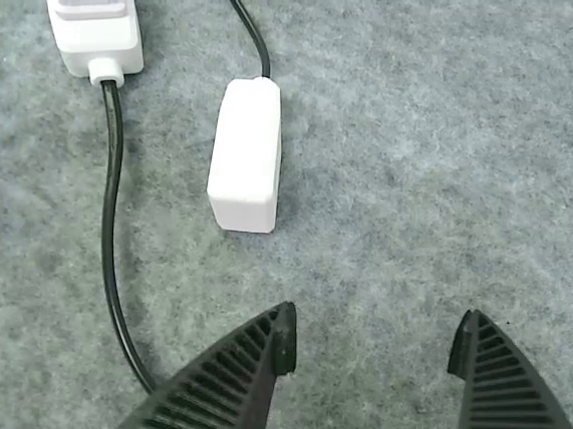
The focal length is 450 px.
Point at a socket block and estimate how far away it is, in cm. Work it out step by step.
Position in the image: (246, 154)
Edges: (239, 231), (251, 79)
Apparent size = sqrt((251 - 239)^2 + (231 - 79)^2) = 152 px
Actual size: about 5.6 cm
Distance = focal length * actual size / apparent size = 450 * 5.6 / 152 = 16.6 cm
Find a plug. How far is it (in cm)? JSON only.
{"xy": [95, 34], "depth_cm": 16.9}
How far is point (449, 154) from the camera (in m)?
0.207
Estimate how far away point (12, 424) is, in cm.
13.6
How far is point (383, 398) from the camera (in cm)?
16.1
